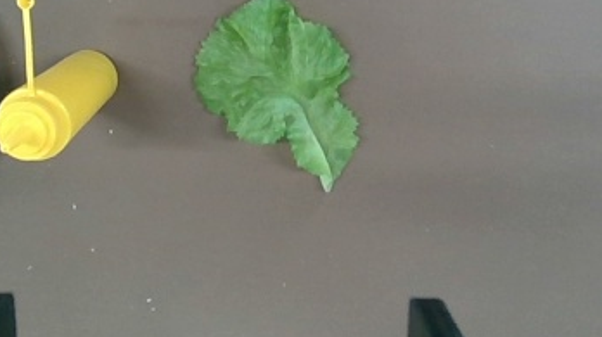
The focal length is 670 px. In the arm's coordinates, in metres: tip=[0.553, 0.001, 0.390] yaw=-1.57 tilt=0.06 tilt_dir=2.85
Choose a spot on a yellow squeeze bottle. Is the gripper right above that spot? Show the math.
Yellow squeeze bottle: at (44, 111)
Spot straight below the gripper: (251, 63)
Error right in the image: about -0.124 m
Error up in the image: about -0.005 m
Image right, in the arm's axes = (cos(yaw), sin(yaw)) = (cos(-1.57), sin(-1.57)) = (0.001, -1.000)
Image up, in the arm's axes = (-sin(yaw), cos(yaw)) = (1.000, 0.001)
Move = error right * image right + error up * image up = -0.124 * (0.001, -1.000) + (-0.005) * (1.000, 0.001) = (-0.005, 0.124) m
Target = tip + move = (0.553, 0.001) + (-0.005, 0.124) = (0.548, 0.125) m
Length of the move = sqrt((-0.005)^2 + 0.124^2) = 0.124 m
Lined up (within 0.02 m)? 0.124 >= 0.02, so no
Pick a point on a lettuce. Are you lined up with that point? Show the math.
Lettuce: at (270, 68)
Spot straight below the gripper: (251, 63)
Error right in the image: about 0.015 m
Error up in the image: about -0.003 m
Image right, in the arm's axes = (cos(yaw), sin(yaw)) = (cos(-1.57), sin(-1.57)) = (0.001, -1.000)
Image up, in the arm's axes = (-sin(yaw), cos(yaw)) = (1.000, 0.001)
Move = error right * image right + error up * image up = 0.015 * (0.001, -1.000) + (-0.003) * (1.000, 0.001) = (-0.003, -0.015) m
Target = tip + move = (0.553, 0.001) + (-0.003, -0.015) = (0.550, -0.014) m
Length of the move = sqrt((-0.003)^2 + (-0.015)^2) = 0.015 m
Lined up (within 0.02 m)? 0.015 < 0.02, so yes
